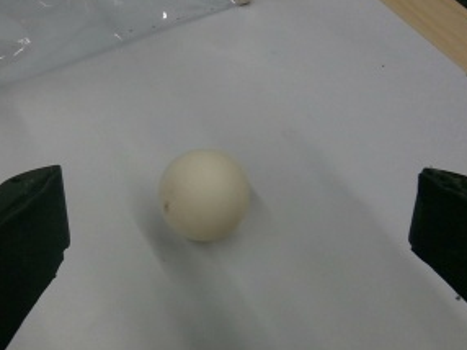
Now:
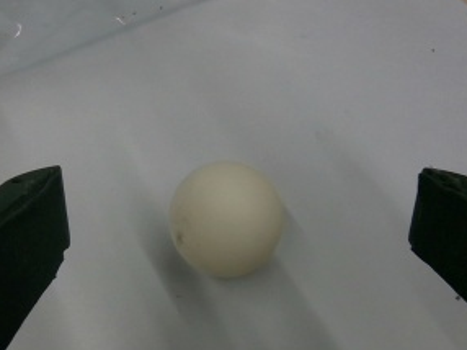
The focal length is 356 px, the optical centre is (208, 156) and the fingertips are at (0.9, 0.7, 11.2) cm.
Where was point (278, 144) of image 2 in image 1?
[250, 141]
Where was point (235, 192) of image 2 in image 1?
[211, 172]
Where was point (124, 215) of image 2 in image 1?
[120, 195]
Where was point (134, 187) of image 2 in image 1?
[129, 173]
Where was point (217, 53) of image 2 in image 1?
[201, 65]
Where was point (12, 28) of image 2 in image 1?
[23, 42]
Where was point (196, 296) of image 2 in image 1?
[180, 259]
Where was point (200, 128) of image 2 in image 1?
[184, 127]
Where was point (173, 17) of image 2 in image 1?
[164, 34]
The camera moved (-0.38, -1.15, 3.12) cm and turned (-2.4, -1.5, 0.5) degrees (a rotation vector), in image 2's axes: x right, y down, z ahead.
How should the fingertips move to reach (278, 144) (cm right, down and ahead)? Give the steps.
Same point in image 1: (250, 141)
Lens distortion: small
Corrected for the turn = (250, 141) rotated by (2.4, 1.5, -0.5) degrees = (259, 126)
Shift in x = 259 - 278 = -19 px
Pixels from centre = 259 - 208 = 51 px
Depth = (focal length · move right - pixels from centre · move ahead) / shift = (356 · (-0.38) - 51 · 3.12) / (-19) = (-135.28 - 159.12) / (-19) = -294.4 / (-19) = 15.5 cm
Right of the camera = (x - centre x) · depth / focal length = (278 - 208) · 15.5 / 356 = 3.0 cm
Down from the camera = (y - centre y) · depth / focal length = (144 - 156) · 15.5 / 356 = -0.5 cm
Offset = (right, down, depth) - fingertips = (3.0, -0.5, 15.5) - (0.9, 0.7, 11.2) = (2.1, -1.2, 4.3) cm
Between the fingers? no
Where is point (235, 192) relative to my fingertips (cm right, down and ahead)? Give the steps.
Same point in image 1: (211, 172)
Lens distortion: small
Corrected for the turn = (211, 172) rotated by (2.4, 1.5, -0.5) degrees = (220, 157)
Shift in y = 157 - 192 = -35 px
Pixels from centre = 157 - 156 = 1 px
Depth = (focal length · move down - pixels from centre · move ahead) / shift = (356 · (-1.15) - 1 · 3.12) / (-35) = (-409.4 - 3.12) / (-35) = -412.52 / (-35) = 11.8 cm
Right of the camera = (x - centre x) · depth / focal length = (235 - 208) · 11.8 / 356 = 0.9 cm
Down from the camera = (y - centre y) · depth / focal length = (192 - 156) · 11.8 / 356 = 1.2 cm
Offset = (right, down, depth) - fingertips = (0.9, 1.2, 11.8) - (0.9, 0.7, 11.2) = (0.0, 0.5, 0.6) cm
Between the fingers? yes
